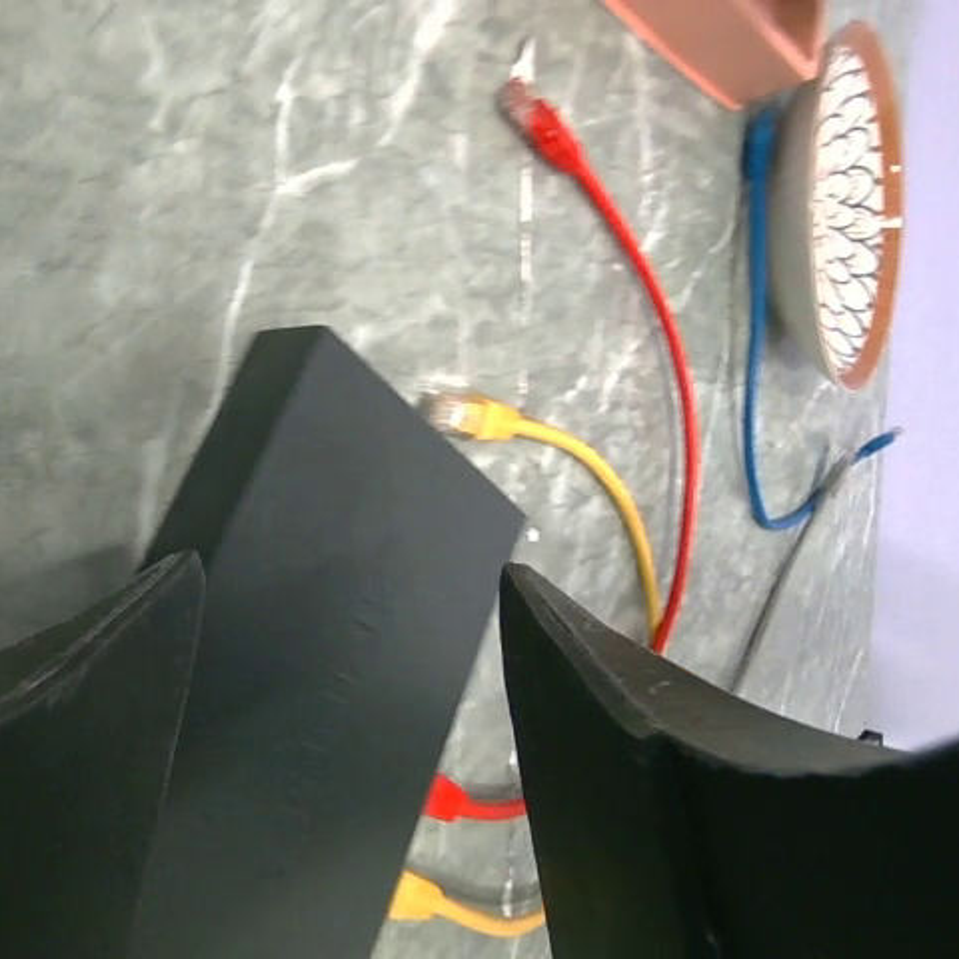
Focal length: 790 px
the red plug at x=450, y=804 lateral offset from jaws: Right by 3 cm.
